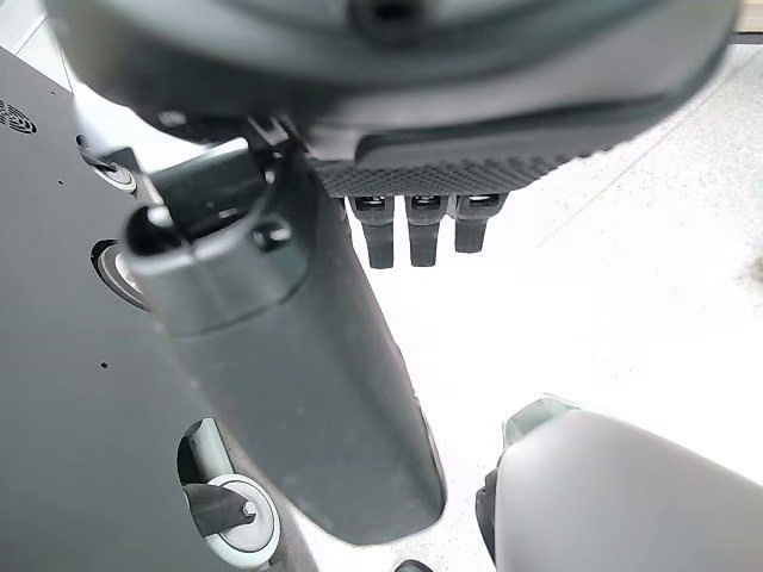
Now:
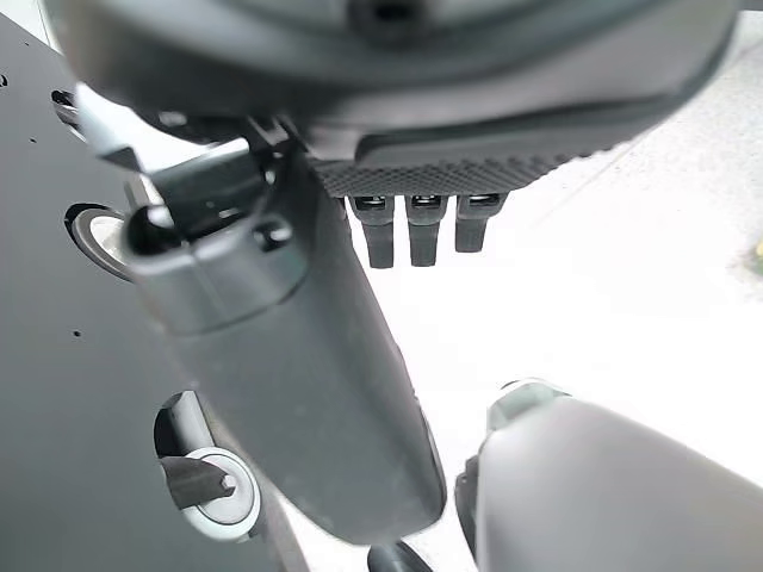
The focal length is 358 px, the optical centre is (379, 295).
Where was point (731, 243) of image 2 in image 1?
[737, 255]
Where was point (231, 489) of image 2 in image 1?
[252, 516]
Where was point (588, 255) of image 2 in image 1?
[595, 271]
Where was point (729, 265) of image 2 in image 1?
[736, 276]
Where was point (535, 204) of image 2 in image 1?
[540, 224]
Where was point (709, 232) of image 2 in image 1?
[715, 245]
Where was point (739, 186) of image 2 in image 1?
[741, 199]
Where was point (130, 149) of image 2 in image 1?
on the gripper
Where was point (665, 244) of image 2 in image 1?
[672, 258]
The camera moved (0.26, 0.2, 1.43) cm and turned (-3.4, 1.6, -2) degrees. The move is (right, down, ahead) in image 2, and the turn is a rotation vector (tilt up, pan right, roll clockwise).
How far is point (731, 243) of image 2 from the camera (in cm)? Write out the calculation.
Same point in image 1: (737, 255)
Lens distortion: small
Without the rotation = (737, 255) rotated by (3.4, -1.6, 2) degrees = (722, 247)
Shift in x = 722 − 731 = -9 px, too small to triangulate
Depth by eye ≈ 40.8 cm
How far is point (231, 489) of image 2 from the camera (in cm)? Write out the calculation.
Same point in image 1: (252, 516)
Lens distortion: small
Without the rotation = (252, 516) rotated by (3.4, -1.6, 2) degrees = (238, 485)
Shift in x = 238 − 231 = 7 px, too small to triangulate
Depth by eye ≈ 52.3 cm
